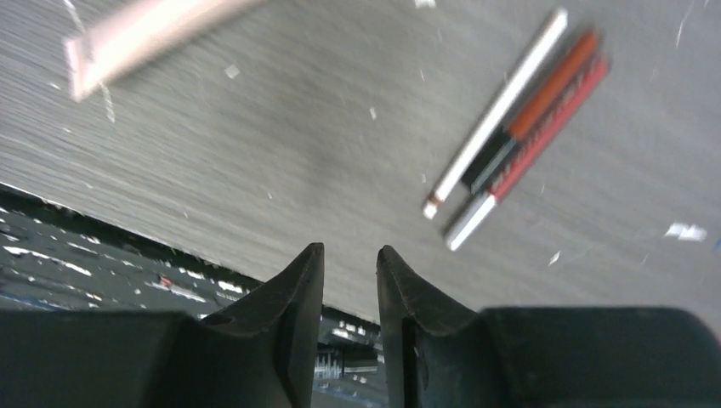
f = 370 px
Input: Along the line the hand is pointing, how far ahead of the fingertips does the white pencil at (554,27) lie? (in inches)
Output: 4.4in
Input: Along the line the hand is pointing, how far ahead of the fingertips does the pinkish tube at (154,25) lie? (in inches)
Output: 3.5in
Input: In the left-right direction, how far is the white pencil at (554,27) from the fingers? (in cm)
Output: 10.7cm right
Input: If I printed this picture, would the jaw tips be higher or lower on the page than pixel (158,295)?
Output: higher
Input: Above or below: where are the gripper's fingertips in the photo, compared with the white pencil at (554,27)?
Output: below
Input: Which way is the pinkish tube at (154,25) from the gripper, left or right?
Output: left
